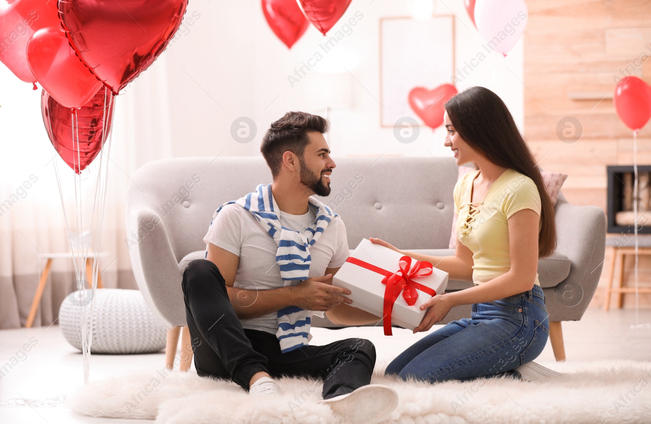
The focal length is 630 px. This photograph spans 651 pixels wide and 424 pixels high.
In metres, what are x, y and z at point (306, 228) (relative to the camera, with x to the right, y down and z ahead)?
(-0.06, 0.05, 1.83)

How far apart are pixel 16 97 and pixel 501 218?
9.84 feet

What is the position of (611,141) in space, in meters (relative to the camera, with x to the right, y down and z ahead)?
(2.07, -0.51, 4.57)

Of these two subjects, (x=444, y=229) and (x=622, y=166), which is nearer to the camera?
(x=444, y=229)

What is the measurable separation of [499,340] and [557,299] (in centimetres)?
84

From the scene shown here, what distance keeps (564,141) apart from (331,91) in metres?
1.79

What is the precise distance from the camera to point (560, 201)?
9.20 feet

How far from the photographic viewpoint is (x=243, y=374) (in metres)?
1.54

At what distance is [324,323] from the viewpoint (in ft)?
7.69

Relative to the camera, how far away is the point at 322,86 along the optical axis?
495cm

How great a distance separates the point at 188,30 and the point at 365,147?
5.30 ft

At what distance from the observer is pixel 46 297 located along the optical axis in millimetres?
3658

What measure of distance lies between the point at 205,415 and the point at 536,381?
0.89 meters

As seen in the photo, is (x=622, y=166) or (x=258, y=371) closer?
(x=258, y=371)

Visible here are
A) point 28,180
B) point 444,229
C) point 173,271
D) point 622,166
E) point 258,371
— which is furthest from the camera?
point 622,166

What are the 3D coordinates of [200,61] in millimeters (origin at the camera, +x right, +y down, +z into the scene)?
(-945, -1134, 4773)

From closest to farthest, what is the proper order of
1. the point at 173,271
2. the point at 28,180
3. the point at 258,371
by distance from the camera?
the point at 258,371 < the point at 173,271 < the point at 28,180

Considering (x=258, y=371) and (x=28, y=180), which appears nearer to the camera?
(x=258, y=371)

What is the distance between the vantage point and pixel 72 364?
256 cm

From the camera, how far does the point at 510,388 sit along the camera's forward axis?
160 cm

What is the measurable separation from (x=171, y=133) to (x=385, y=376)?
10.5 ft

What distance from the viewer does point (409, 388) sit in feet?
5.08

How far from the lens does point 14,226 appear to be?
362 cm
